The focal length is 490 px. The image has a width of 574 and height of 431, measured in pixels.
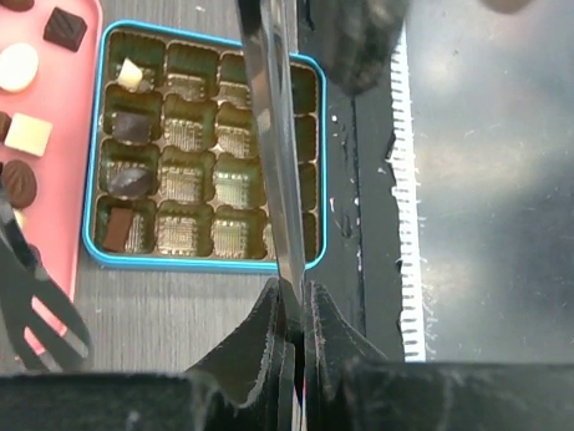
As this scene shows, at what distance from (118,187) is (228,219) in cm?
9.2

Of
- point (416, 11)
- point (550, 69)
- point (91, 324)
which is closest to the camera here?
point (91, 324)

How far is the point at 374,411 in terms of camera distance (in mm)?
33

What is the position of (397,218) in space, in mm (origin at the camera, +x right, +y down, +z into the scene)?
(113, 3, 493)

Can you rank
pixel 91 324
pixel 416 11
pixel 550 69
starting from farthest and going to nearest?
1. pixel 550 69
2. pixel 416 11
3. pixel 91 324

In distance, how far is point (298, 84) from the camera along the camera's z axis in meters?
0.441

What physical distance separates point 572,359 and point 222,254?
427 mm

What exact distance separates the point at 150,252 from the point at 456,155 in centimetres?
34.2

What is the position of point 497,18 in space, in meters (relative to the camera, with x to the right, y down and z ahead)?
(0.259, -0.243, 0.594)

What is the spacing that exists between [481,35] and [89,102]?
0.448 meters

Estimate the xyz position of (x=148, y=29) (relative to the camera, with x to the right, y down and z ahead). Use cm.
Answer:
(-10.5, -14.2, 38.1)

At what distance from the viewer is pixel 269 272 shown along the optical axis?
40.9cm

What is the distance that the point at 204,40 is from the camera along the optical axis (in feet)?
1.292

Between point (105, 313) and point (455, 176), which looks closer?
point (105, 313)

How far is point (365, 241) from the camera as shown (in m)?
0.475

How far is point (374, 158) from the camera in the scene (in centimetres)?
49.5

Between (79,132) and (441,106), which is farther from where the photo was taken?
(441,106)

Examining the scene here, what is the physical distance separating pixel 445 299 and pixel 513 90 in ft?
0.908

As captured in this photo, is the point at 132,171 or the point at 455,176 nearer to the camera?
the point at 132,171

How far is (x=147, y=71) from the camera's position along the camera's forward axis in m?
0.407

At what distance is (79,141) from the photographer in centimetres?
39.9

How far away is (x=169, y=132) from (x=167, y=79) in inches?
1.75

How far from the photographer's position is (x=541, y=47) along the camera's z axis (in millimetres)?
614
